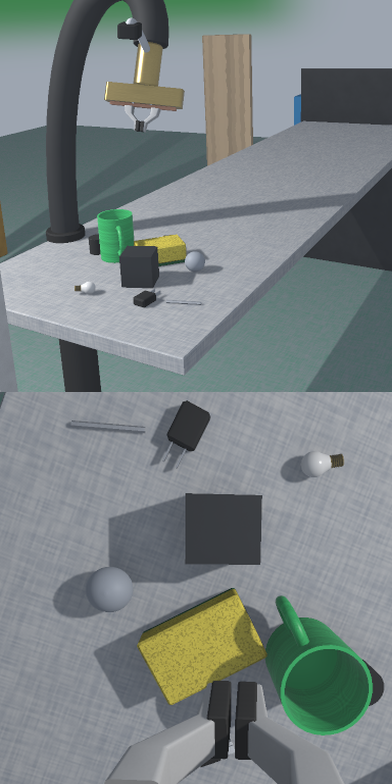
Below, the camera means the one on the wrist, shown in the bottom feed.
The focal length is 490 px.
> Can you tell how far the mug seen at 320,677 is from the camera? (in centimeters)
46.6 centimeters
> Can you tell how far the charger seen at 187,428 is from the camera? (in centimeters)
41.7 centimeters
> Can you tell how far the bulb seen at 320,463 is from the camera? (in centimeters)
41.3 centimeters
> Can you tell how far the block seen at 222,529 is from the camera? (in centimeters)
38.5 centimeters
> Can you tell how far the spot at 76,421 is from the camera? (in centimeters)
42.8 centimeters
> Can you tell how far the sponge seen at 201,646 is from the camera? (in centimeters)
42.4 centimeters
